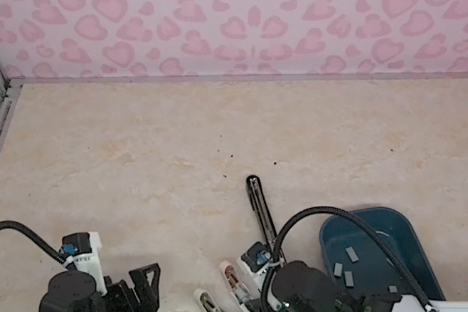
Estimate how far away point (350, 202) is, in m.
1.023
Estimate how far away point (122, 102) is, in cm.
120.6
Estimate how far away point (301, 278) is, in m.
0.649
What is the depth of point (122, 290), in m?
0.727
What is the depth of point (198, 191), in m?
1.044
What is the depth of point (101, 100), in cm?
121.3
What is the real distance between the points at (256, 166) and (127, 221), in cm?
27.7
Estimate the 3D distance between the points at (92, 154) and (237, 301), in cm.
43.8
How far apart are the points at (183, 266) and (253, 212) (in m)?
0.163
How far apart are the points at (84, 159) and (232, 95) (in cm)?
35.4
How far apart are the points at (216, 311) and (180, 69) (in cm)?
58.8
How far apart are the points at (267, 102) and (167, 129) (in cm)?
23.1
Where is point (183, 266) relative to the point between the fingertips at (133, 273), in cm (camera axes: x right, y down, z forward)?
7.1, 1.5, 10.5
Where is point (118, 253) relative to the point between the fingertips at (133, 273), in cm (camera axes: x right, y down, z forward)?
-4.8, -0.4, 11.8
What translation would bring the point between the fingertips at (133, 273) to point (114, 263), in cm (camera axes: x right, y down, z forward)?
-5.5, 1.6, 12.2
